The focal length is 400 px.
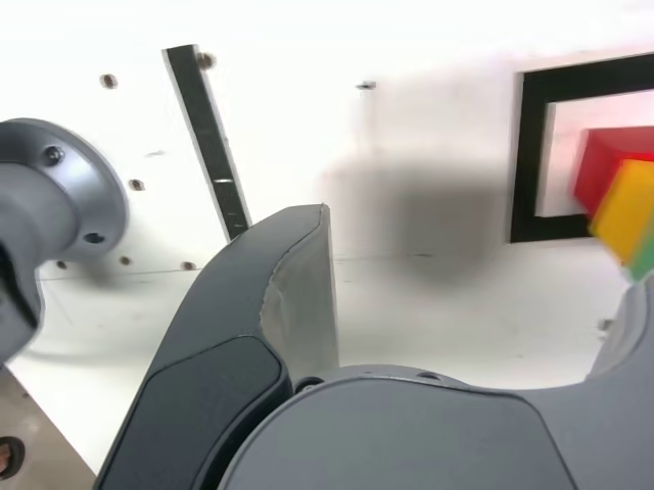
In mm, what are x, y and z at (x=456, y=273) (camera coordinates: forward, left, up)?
(281, -93, -19)

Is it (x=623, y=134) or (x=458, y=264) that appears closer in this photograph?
(x=623, y=134)

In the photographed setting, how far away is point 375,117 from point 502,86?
0.070m

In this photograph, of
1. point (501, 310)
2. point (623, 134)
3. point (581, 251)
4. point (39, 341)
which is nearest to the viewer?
point (623, 134)

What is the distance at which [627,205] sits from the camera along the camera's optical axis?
0.186m

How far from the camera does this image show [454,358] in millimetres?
325

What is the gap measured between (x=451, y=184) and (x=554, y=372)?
0.631 ft

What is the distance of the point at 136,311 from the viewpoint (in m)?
0.339

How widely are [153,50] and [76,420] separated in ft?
1.379

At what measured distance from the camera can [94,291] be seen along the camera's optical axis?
0.332m

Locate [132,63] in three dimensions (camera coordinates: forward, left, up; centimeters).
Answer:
(23.0, 11.1, 10.6)

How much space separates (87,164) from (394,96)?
0.199 m

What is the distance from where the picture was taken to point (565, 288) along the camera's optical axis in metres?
0.278

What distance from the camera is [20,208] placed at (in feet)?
0.742

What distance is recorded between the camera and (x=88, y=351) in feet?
1.235

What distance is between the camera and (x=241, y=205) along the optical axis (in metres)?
0.272

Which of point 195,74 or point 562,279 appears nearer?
point 195,74

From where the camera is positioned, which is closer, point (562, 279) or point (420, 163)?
point (420, 163)

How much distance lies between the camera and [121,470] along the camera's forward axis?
58 mm

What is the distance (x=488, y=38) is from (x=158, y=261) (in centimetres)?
26.4

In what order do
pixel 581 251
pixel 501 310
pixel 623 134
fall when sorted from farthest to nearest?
pixel 501 310 → pixel 581 251 → pixel 623 134

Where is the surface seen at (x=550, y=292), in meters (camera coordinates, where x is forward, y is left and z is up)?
(0.280, -0.160, -0.033)

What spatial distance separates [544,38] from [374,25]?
8.6 centimetres
